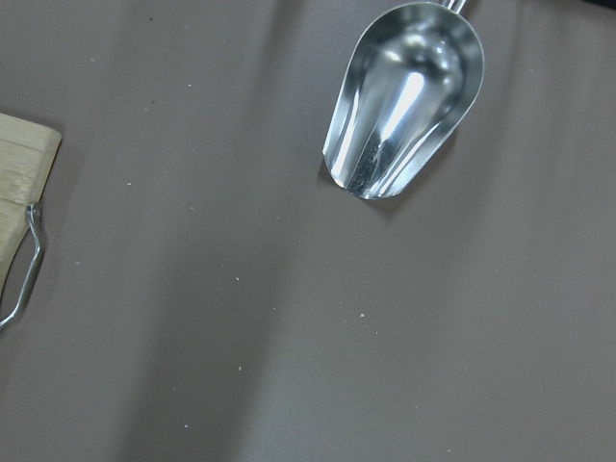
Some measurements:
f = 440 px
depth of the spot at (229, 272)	35.7 cm.
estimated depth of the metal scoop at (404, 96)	34.1 cm.
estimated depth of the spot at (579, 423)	34.3 cm.
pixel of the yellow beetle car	No yellow beetle car in view.
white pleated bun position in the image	White pleated bun not found.
